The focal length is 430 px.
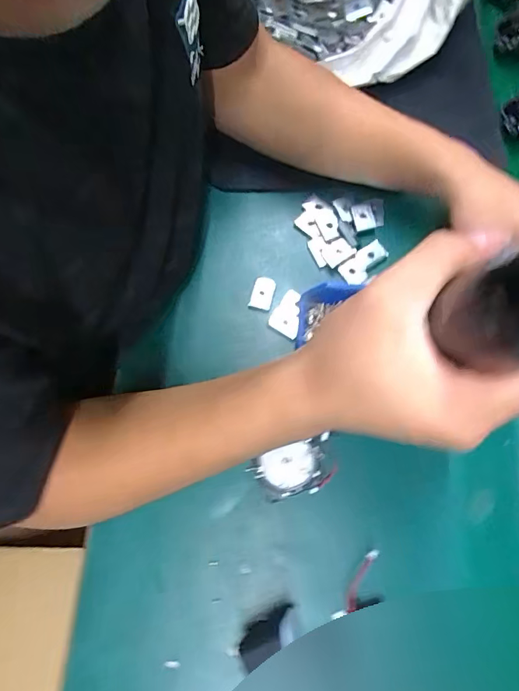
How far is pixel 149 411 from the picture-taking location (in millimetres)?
253

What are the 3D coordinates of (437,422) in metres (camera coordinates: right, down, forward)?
(0.069, 0.030, 0.166)

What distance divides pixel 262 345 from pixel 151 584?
210mm

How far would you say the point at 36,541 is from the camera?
0.483m

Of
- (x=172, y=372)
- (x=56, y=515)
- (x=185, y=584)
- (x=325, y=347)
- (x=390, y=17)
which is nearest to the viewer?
(x=325, y=347)

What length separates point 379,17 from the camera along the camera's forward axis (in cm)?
43.4

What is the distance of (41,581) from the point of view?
47.7 cm

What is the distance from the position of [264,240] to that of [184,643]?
0.343m

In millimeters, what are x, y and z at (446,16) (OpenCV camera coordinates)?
(186, -326, 424)

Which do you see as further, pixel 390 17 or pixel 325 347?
pixel 390 17

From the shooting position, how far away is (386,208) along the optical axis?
1.344ft

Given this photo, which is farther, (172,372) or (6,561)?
(6,561)

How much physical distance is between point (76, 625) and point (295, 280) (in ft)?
1.077

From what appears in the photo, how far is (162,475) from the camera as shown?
24.5 cm

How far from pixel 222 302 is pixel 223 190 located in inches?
4.73

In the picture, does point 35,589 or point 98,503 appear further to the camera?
point 35,589

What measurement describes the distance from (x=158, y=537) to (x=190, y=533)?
2.6 centimetres

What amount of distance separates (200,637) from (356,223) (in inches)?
14.68

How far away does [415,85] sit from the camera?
0.457 meters

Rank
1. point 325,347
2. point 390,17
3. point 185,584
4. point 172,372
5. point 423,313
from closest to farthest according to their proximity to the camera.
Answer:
1. point 423,313
2. point 325,347
3. point 185,584
4. point 172,372
5. point 390,17

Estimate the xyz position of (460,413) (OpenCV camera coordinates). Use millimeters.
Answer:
(77, 26, 163)

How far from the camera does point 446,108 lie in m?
0.449

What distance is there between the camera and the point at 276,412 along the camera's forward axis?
0.213 metres
